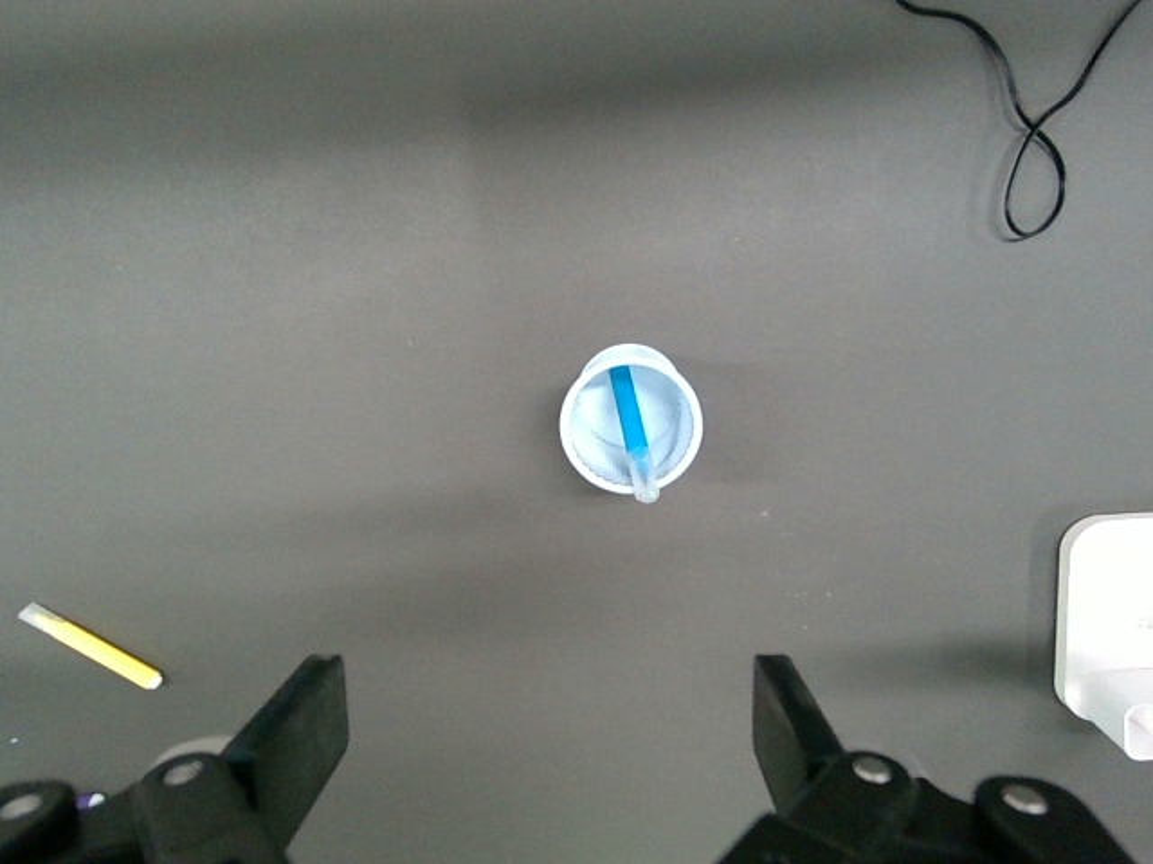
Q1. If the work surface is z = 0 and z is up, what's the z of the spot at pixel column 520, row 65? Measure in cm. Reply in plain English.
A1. It's 0.0 centimetres up.

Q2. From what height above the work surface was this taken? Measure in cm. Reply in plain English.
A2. It's 54.0 centimetres up.

